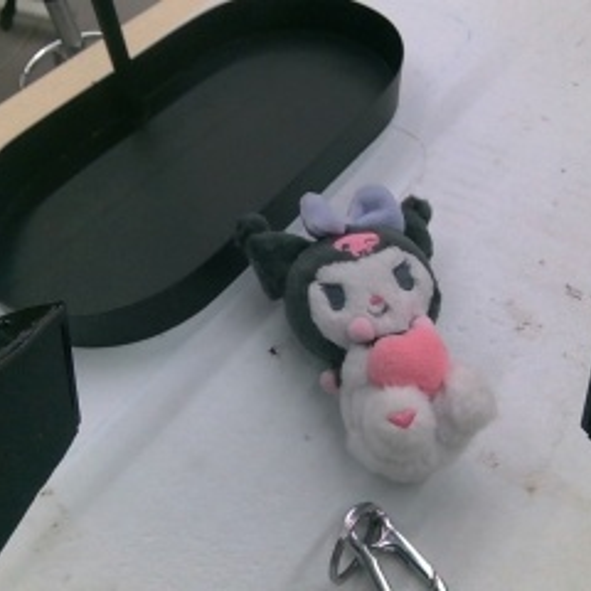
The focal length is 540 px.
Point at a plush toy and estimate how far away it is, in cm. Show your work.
Pixel: (353, 284)
Edge pixels: (317, 195), (456, 453)
Apparent span = sqrt((456 - 317)^2 + (453 - 195)^2) = 293 px
Actual span: about 11.7 cm
Distance from the camera = focal length * actual span / apparent span = 540 * 11.7 / 293 = 21.6 cm
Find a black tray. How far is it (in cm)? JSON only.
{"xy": [227, 121], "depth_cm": 34.4}
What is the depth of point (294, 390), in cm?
23.9
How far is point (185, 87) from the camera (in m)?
0.367
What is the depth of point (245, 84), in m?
0.364
